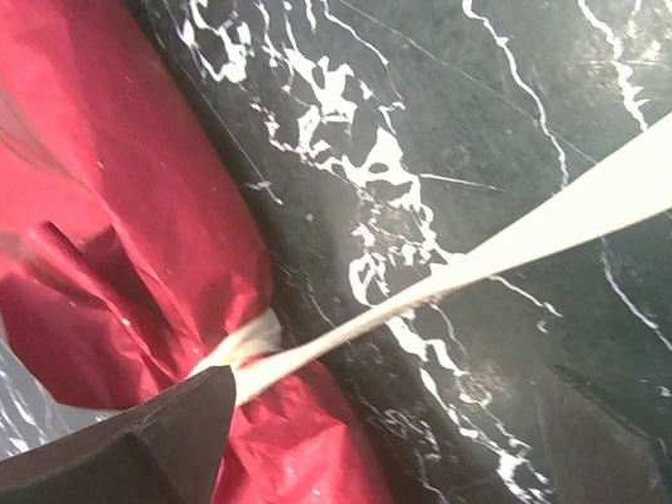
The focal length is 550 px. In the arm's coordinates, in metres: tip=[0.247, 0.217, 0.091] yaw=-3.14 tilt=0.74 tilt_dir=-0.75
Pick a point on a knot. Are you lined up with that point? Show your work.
Knot: pixel (255, 341)
Spot straight below the gripper: (483, 289)
Gap right in the picture ≈ -0.087 m
Gap up in the picture ≈ -0.030 m
Picture right, in the arm's axes = (cos(yaw), sin(yaw)) = (cos(-3.14), sin(-3.14)) = (-1.000, -0.002)
Picture up, in the arm's axes = (-sin(yaw), cos(yaw)) = (0.002, -1.000)
Move = gap right × picture right + gap up × picture up = -0.087 × (-1.000, -0.002) + (-0.030) × (0.002, -1.000) = (0.087, 0.030) m
Goal = tip + move = (0.247, 0.217) + (0.087, 0.030) = (0.334, 0.247) m
Distance to move = √(0.087² + 0.030²) = 0.092 m
Lined up (within 0.02 m)? 0.092 ≥ 0.02, so no
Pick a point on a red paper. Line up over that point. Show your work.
Red paper: pixel (87, 215)
Spot straight below the gripper: (483, 289)
Gap right in the picture ≈ -0.146 m
Gap up in the picture ≈ 0.023 m
Picture right, in the arm's axes = (cos(yaw), sin(yaw)) = (cos(-3.14), sin(-3.14)) = (-1.000, -0.002)
Picture up, in the arm's axes = (-sin(yaw), cos(yaw)) = (0.002, -1.000)
Move = gap right × picture right + gap up × picture up = -0.146 × (-1.000, -0.002) + 0.023 × (0.002, -1.000) = (0.146, -0.023) m
Goal = tip + move = (0.247, 0.217) + (0.146, -0.023) = (0.393, 0.194) m
Distance to move = √(0.146² + (-0.023)²) = 0.148 m
Lined up before moving (within 0.02 m)? 0.148 ≥ 0.02, so no
